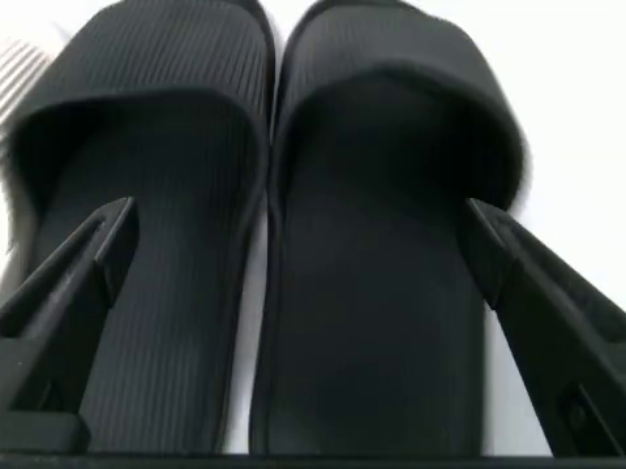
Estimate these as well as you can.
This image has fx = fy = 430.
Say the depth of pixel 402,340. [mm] 192 mm or so.
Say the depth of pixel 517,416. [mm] 198 mm or so.
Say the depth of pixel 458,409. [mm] 188 mm or so.
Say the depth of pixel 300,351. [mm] 187 mm or so.
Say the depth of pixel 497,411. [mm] 197 mm or so.
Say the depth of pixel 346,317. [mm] 192 mm or so.
